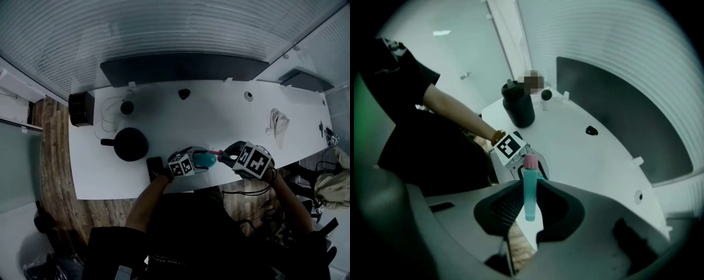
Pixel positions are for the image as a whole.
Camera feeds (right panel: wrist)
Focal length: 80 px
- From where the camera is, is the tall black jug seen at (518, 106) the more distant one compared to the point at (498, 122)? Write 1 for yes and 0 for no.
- 0
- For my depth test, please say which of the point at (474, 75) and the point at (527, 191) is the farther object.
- the point at (474, 75)
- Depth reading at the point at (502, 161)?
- around 223mm
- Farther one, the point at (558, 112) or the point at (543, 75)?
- the point at (543, 75)
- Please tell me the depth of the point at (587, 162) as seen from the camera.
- around 294mm
